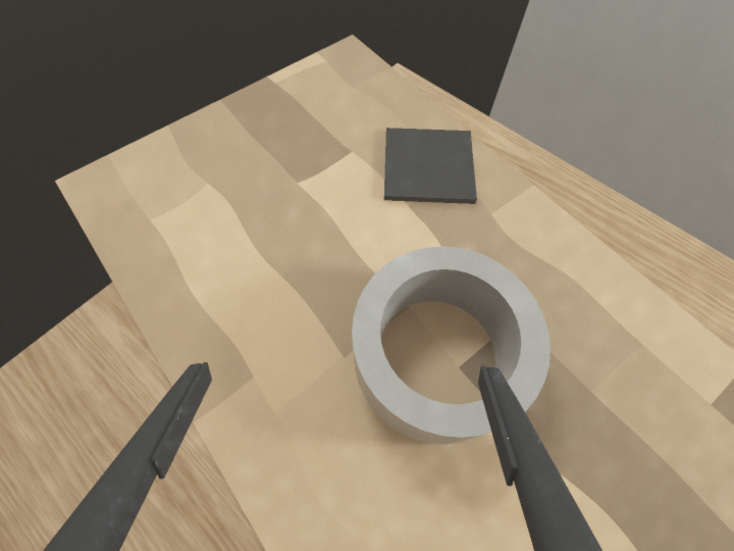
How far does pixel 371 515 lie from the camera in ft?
0.737

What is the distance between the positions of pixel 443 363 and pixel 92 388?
0.727ft

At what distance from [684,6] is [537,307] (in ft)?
1.558

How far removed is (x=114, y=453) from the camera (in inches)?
9.40

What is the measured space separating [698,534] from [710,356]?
0.350 ft

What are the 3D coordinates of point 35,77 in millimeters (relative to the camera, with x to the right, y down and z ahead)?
(-1386, -828, 1706)

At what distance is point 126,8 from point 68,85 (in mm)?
530

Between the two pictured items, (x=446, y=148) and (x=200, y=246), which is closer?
(x=200, y=246)

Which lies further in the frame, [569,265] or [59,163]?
[59,163]

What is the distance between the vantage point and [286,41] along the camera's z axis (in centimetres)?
181.8

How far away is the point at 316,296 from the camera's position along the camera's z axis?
28.2 centimetres

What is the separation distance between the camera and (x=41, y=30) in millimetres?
1843

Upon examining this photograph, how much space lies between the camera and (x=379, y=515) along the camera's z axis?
0.225 m

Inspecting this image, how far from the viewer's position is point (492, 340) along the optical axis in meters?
0.265

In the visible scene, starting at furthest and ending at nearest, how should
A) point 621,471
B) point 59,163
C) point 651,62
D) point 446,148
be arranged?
point 59,163
point 651,62
point 446,148
point 621,471

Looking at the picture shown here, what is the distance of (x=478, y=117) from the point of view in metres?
0.360

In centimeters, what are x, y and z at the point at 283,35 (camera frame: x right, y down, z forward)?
(-37.4, -108.0, 183.7)
